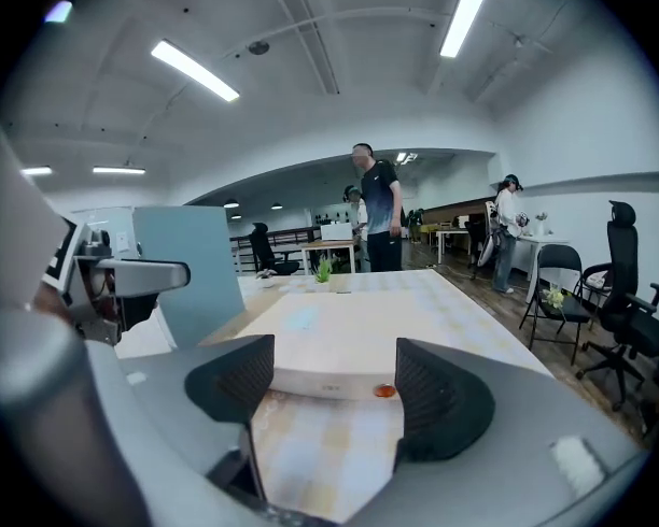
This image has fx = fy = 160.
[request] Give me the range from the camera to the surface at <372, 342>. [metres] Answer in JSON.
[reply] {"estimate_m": 0.200}
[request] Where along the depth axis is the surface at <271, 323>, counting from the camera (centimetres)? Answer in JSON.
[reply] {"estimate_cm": 27.8}
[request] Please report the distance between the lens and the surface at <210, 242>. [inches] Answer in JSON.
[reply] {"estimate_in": 14.6}
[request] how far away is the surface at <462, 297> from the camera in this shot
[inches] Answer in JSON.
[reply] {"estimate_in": 14.7}
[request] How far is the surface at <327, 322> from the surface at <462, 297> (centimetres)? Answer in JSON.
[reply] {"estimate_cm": 39.0}
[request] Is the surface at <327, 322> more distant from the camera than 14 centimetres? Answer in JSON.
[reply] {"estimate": true}
